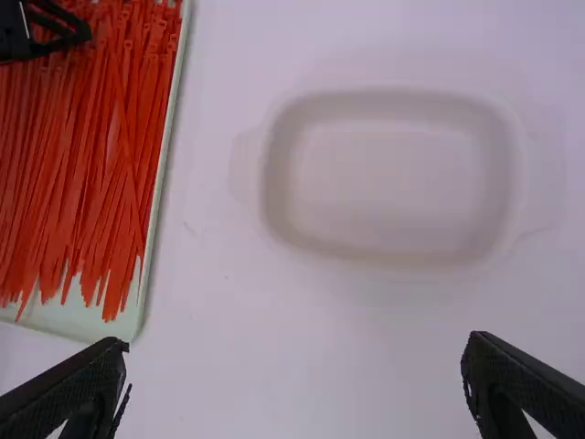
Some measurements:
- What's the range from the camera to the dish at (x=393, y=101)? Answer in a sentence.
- The distance between the lens and the dish at (x=393, y=101) is 0.285 m.
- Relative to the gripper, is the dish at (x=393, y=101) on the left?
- no
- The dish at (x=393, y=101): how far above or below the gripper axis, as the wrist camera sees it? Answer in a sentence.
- In the wrist camera image, the vertical offset of the dish at (x=393, y=101) from the gripper's pointing line is 0.036 m up.
